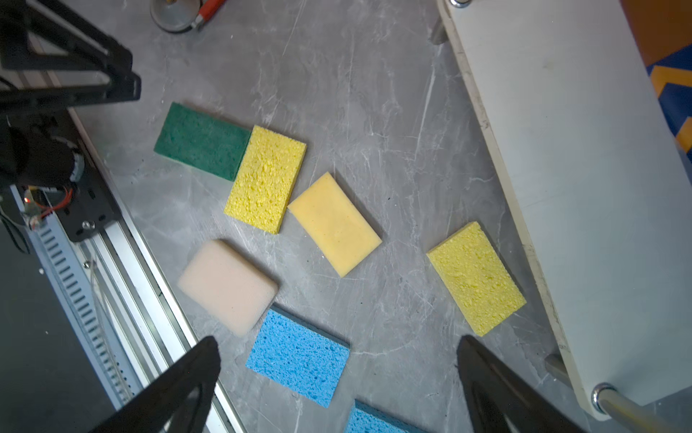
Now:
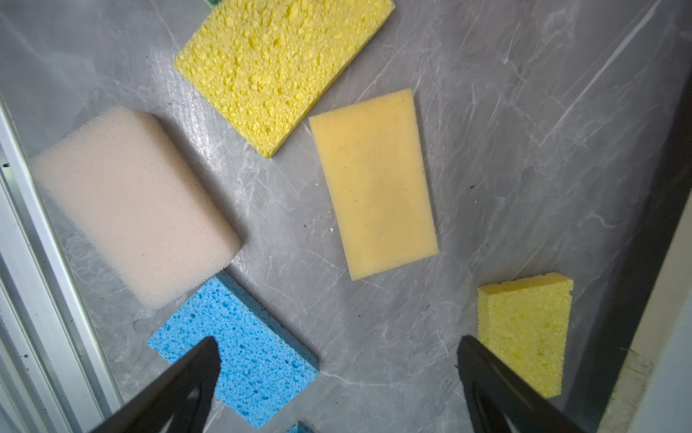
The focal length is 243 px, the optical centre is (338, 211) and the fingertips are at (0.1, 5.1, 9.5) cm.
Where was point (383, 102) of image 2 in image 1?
[317, 183]
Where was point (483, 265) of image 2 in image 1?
[421, 238]
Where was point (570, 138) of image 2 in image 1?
[429, 148]
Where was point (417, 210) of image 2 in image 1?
[358, 224]
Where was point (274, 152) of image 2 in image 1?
[278, 229]
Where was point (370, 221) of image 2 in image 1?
[336, 241]
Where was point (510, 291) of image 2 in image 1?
[441, 245]
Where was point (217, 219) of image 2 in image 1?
[261, 275]
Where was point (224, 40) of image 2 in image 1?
[241, 193]
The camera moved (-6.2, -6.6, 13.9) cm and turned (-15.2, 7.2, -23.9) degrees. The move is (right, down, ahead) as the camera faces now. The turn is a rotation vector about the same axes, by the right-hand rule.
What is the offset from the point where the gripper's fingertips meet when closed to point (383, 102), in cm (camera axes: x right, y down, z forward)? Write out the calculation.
Match in image 1: (317, 183)
Lens distortion: small
Without the rotation = (317, 183) rotated by (15.2, -7.2, 23.9) degrees = (312, 101)
Parallax in x = 312 − 383 = -71 px
Pixels from centre = 312 − 338 = -26 px
Depth = (focal length × move right − pixels from centre × move ahead) / parallax = (243 × (-6.2) − (-26) × 13.9) / (-71) = (-1506.6 − (-361.4)) / (-71) = -1145.2 / (-71) = 16.1 cm
Right of the camera ≈ 3.0 cm
Down from the camera ≈ -6.8 cm
From the fingertips = (right, down, depth) − fingertips = (3.0, -6.8, 16.1) − (0.1, 5.1, 9.5) = (2.9, -11.9, 6.6) cm
Is that point where the fingertips would close? no
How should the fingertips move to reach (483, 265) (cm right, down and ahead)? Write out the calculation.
Match in image 1: (421, 238)
Lens distortion: small
Without the rotation = (421, 238) rotated by (15.2, -7.2, 23.9) degrees = (384, 199)
Parallax in x = 384 − 483 = -99 px
Pixels from centre = 384 − 338 = 46 px
Depth = (focal length × move right − pixels from centre × move ahead) / parallax = (243 × (-6.2) − 46 × 13.9) / (-99) = (-1506.6 − 639.4) / (-99) = -2146 / (-99) = 21.7 cm
Right of the camera ≈ 13.0 cm
Down from the camera ≈ 4.5 cm
From the fingertips = (right, down, depth) − fingertips = (13.0, 4.5, 21.7) − (0.1, 5.1, 9.5) = (12.9, -0.6, 12.2) cm
Is that point where the fingertips would close? no
